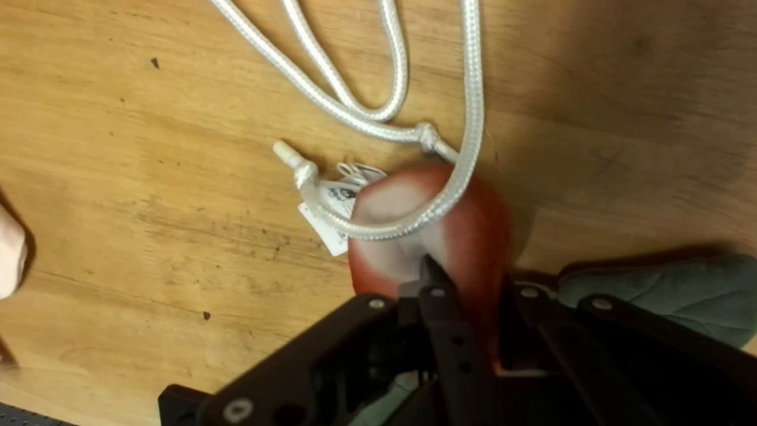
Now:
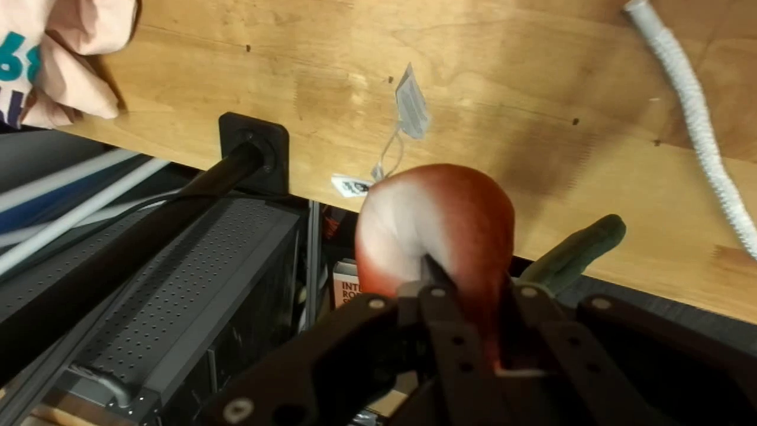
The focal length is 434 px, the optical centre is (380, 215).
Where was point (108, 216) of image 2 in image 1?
hidden
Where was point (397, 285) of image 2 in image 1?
moved
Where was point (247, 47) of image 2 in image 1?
[205, 314]
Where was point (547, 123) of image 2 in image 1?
out of view
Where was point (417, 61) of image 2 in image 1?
hidden
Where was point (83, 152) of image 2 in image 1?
hidden
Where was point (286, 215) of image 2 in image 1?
hidden
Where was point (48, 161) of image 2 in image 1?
out of view
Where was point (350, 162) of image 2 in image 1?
out of view
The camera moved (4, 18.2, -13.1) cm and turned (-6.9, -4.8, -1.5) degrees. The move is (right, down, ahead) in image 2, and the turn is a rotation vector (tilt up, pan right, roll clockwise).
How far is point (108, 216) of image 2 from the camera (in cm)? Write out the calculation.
Same point in image 1: hidden, so can't triangulate
Estimated depth ≈ 120.1 cm
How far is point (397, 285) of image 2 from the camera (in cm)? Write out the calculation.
Same point in image 1: it moved, so can't triangulate
Estimated depth ≈ 14.8 cm
